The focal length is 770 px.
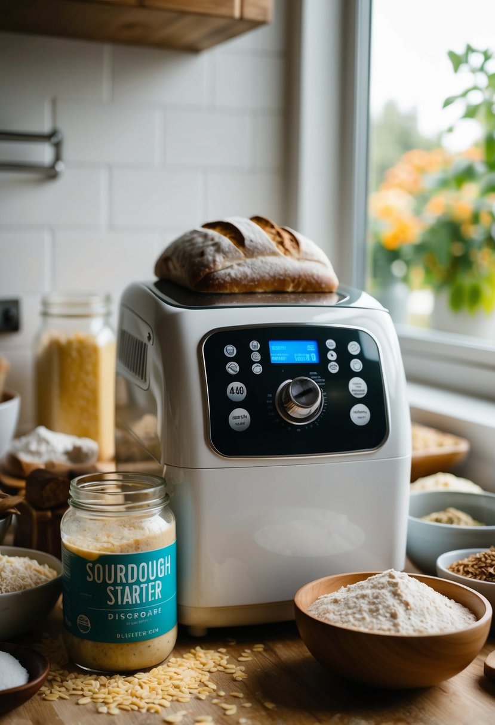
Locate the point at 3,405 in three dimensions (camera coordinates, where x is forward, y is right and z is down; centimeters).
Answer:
(117, -37, 6)

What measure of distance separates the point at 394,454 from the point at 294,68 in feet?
3.31

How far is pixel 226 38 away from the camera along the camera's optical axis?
4.53 feet

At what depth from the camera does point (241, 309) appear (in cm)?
85

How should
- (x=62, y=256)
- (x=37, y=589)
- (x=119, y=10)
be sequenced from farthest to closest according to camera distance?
(x=62, y=256) > (x=119, y=10) > (x=37, y=589)

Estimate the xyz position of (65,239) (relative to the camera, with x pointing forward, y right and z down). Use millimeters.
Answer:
(1439, -340, -230)

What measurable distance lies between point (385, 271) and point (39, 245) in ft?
2.44

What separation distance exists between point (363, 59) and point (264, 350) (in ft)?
3.35

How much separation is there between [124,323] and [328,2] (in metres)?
0.93

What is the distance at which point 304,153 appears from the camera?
5.23 feet

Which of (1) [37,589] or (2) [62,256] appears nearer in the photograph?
(1) [37,589]

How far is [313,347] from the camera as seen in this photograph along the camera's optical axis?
86 cm

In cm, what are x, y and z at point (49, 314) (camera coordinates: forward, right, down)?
(132, -34, -8)

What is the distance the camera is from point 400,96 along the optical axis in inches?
62.7

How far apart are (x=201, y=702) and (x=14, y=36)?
1.16 meters

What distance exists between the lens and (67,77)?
1.41m

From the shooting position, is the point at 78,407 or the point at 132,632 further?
the point at 78,407

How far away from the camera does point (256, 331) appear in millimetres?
844

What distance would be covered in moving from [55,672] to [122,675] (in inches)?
2.7

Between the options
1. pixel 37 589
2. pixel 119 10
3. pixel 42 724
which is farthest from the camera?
pixel 119 10

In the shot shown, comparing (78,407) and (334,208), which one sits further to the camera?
(334,208)

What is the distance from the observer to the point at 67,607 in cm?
79

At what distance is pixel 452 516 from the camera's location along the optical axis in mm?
1020
